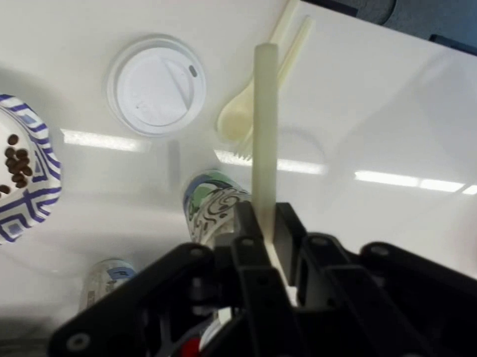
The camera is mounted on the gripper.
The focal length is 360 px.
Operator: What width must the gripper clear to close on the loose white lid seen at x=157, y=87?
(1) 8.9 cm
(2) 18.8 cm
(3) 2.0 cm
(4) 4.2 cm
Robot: 1
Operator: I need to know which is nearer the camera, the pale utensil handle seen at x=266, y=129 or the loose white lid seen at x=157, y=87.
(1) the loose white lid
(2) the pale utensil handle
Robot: 2
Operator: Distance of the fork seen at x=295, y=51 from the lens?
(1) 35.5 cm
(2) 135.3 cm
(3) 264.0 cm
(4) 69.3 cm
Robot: 1
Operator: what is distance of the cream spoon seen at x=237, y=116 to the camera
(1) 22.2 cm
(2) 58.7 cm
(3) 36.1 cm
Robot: 3
